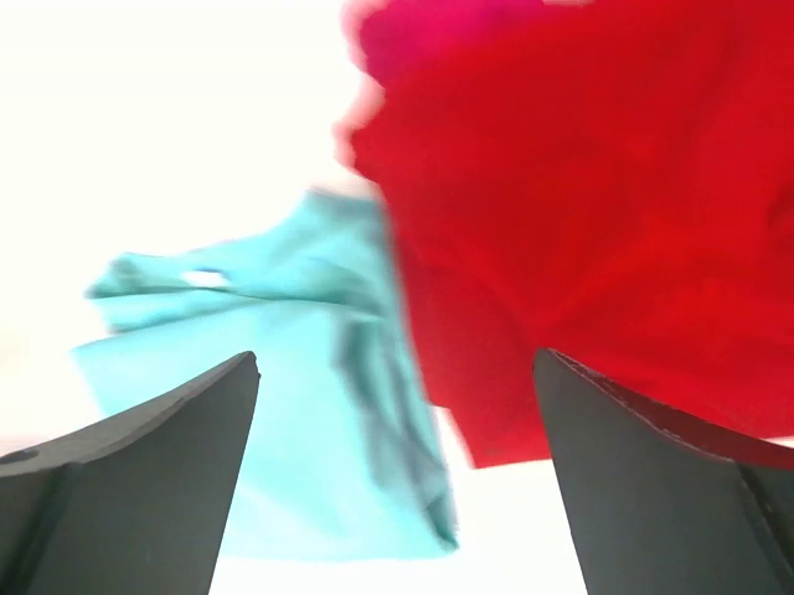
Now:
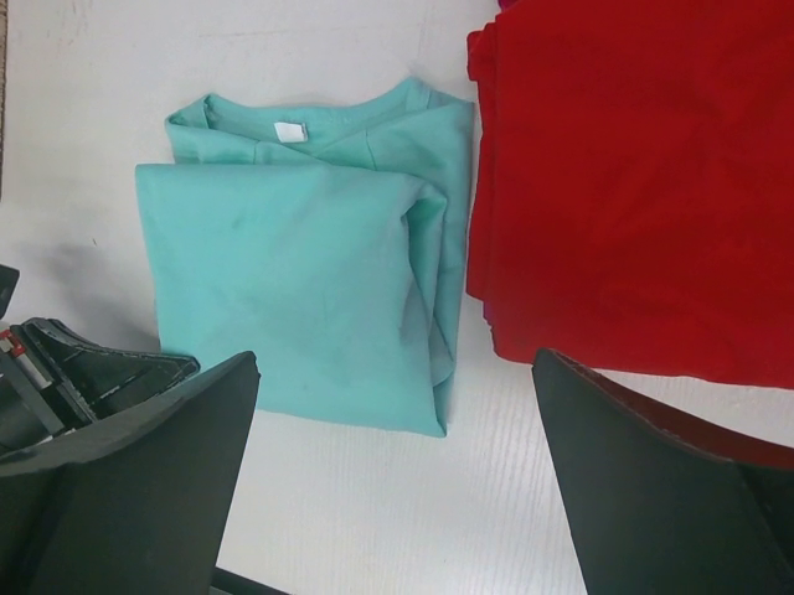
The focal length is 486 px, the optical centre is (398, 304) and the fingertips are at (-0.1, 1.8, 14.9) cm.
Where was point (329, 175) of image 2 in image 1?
[259, 311]
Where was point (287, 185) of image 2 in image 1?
[220, 335]
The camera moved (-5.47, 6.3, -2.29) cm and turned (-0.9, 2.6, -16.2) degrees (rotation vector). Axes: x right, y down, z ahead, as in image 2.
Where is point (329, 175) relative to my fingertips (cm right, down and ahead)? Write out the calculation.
Same point in image 1: (259, 311)
Lens distortion: small
With the camera's turn undone = (259, 311) rotated by (0.9, -2.6, 16.2) degrees = (240, 261)
Parallax in x = 240 - 329 = -89 px
Pixels from centre = 240 - 398 = -158 px
Depth = (focal length * move right - pixels from centre * move ahead) / parallax = (486 * (-5.47) - (-158) * (-2.29)) / (-89) = (-2658.42 - 361.82) / (-89) = -3020.24 / (-89) = 33.9 cm
Right of the camera = (x - centre x) * depth / focal length = (329 - 398) * 33.9 / 486 = -4.8 cm
Down from the camera = (y - centre y) * depth / focal length = (175 - 304) * 33.9 / 486 = -9.0 cm
Offset = (right, down, depth) - fingertips = (-4.8, -9.0, 33.9) - (-0.1, 1.8, 14.9) = (-4.7, -10.8, 19.0) cm
If I closed now, would that point be between the fingertips? no
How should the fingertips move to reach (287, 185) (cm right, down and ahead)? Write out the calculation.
Same point in image 1: (220, 335)
Lens distortion: small
With the camera's turn undone = (220, 335) rotated by (0.9, -2.6, 16.2) degrees = (194, 273)
Parallax in x = 194 - 287 = -93 px
Pixels from centre = 194 - 398 = -204 px
Depth = (focal length * move right - pixels from centre * move ahead) / parallax = (486 * (-5.47) - (-204) * (-2.29)) / (-93) = (-2658.42 - 467.16) / (-93) = -3125.58 / (-93) = 33.6 cm
Right of the camera = (x - centre x) * depth / focal length = (287 - 398) * 33.6 / 486 = -7.7 cm
Down from the camera = (y - centre y) * depth / focal length = (185 - 304) * 33.6 / 486 = -8.2 cm
Offset = (right, down, depth) - fingertips = (-7.7, -8.2, 33.6) - (-0.1, 1.8, 14.9) = (-7.6, -10.0, 18.7) cm
If I closed now, would that point be between the fingertips? no
